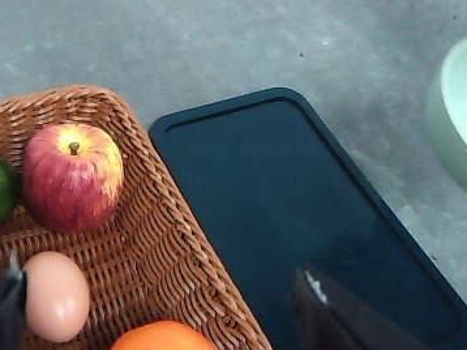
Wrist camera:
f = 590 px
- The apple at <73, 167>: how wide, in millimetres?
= 67
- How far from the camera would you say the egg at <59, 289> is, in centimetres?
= 36.6
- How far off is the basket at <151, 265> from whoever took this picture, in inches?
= 16.4
